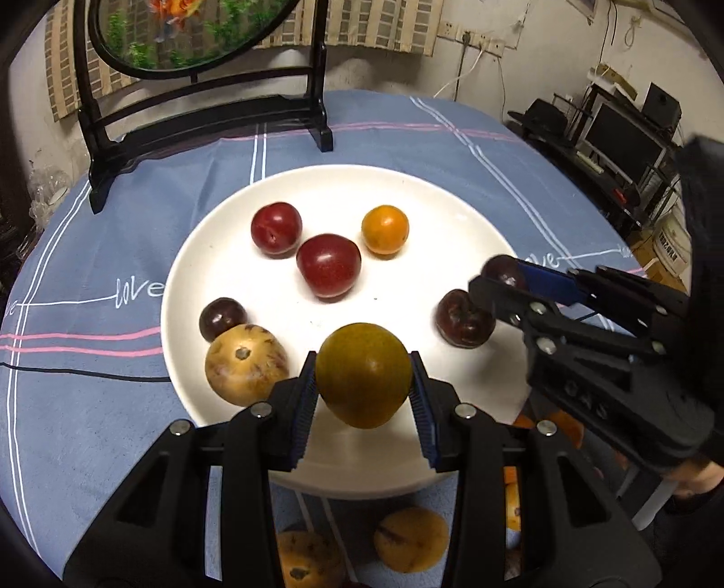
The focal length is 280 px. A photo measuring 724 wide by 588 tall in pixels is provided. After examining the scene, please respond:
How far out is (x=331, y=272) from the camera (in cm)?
16.6

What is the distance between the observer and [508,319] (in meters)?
0.118

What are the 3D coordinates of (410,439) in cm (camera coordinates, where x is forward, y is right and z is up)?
(13.7, 2.7, -8.5)

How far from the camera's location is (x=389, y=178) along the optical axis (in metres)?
0.242

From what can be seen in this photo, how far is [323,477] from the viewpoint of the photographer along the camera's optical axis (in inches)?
4.20

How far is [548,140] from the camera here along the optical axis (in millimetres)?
817

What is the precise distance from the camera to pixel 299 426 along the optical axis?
0.074 m

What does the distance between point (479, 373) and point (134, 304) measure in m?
0.254

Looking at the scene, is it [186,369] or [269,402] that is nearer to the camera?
[269,402]

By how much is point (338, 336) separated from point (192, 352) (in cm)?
10.0

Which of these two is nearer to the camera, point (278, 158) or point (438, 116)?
point (278, 158)

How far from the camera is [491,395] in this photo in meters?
0.147

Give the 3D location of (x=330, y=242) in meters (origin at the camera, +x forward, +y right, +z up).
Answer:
(0.169, -0.019, 0.027)

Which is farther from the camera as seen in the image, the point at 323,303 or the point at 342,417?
the point at 323,303

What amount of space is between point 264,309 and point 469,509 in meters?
0.166

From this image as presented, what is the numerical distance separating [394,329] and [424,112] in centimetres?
43.3

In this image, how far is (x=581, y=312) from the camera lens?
208 mm

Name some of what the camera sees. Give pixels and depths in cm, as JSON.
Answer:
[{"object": "speckled tan fruit", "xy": [245, 364], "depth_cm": 12.3}, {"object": "small orange fruit", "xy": [385, 229], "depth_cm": 19.3}, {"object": "white plate", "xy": [453, 213], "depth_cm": 23.1}, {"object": "yellow-green round fruit", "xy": [363, 374], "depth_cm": 9.0}, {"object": "small dark fruit", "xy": [222, 317], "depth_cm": 14.2}]
